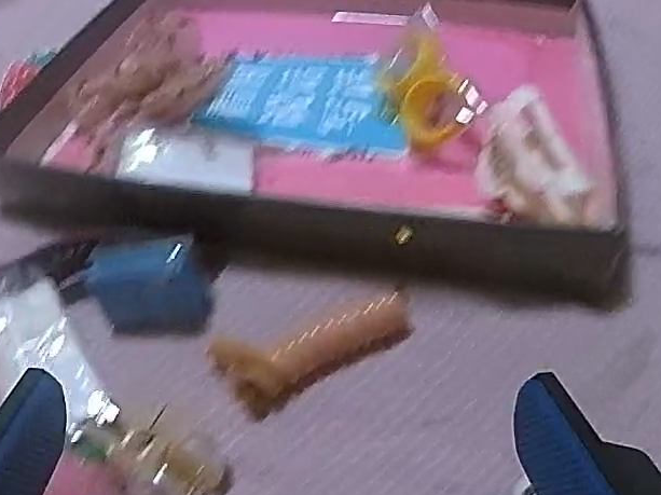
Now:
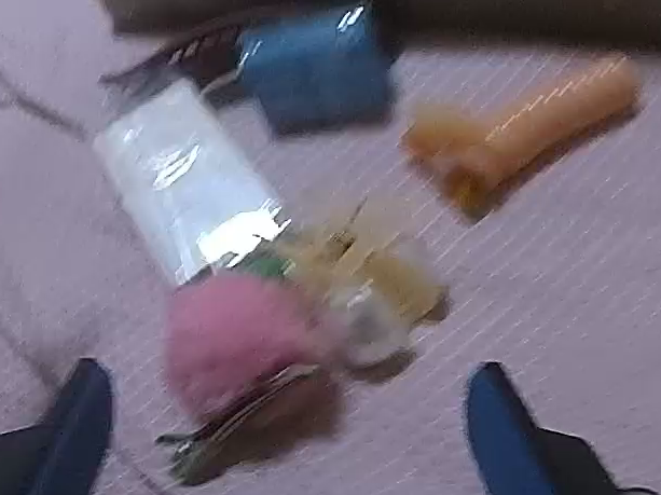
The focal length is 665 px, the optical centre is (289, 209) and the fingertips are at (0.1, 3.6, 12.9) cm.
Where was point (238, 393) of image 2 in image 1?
out of view
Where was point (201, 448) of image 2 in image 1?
out of view
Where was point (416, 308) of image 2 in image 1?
[202, 487]
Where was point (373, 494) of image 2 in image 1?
out of view
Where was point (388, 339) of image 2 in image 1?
out of view
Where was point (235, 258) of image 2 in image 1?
[72, 435]
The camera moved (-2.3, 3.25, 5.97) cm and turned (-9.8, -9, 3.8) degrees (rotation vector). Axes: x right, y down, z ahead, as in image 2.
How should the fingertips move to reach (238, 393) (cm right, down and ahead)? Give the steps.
In image 1: out of view, so can't triangulate
Depth ≈ 14.4 cm
Right of the camera = (x − centre x) × depth ÷ focal length = (238 − 289) × 14.4 ÷ 665 = -1.1 cm
Down from the camera = (y − centre y) × depth ÷ focal length = (393 − 209) × 14.4 ÷ 665 = 4.0 cm
Offset = (right, down, depth) − fingertips = (-1.1, 4.0, 14.4) − (0.1, 3.6, 12.9) = (-1.2, 0.4, 1.5) cm
If I closed now, would that point be between the fingertips? maybe
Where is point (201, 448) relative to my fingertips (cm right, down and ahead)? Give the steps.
In image 1: out of view, so can't triangulate
Depth ≈ 15.5 cm
Right of the camera ≈ -2.2 cm
Down from the camera ≈ 5.9 cm
Offset = (right, down, depth) − fingertips = (-2.2, 5.9, 15.5) − (0.1, 3.6, 12.9) = (-2.3, 2.3, 2.6) cm
If I closed now, would that point be between the fingertips? no
